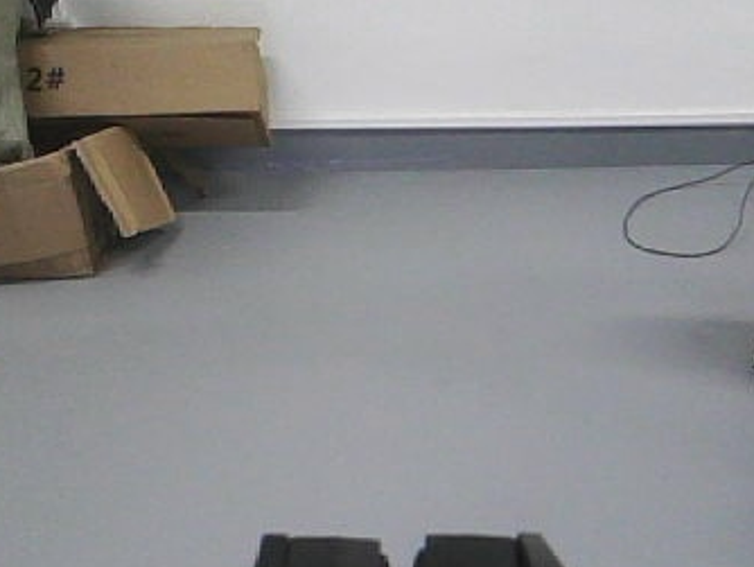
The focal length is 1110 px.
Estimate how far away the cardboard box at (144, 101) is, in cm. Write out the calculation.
Actual span ≈ 25.4 cm
Opposite edges: (144, 28), (144, 143)
Span in pixels = 143 − 28 = 115 px
Distance = focal length × actual span / span in pixels = 1110 × 25.4 / 115 = 245.2 cm
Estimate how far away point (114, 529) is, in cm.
152.6
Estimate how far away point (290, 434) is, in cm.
172.0
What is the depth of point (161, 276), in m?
2.205
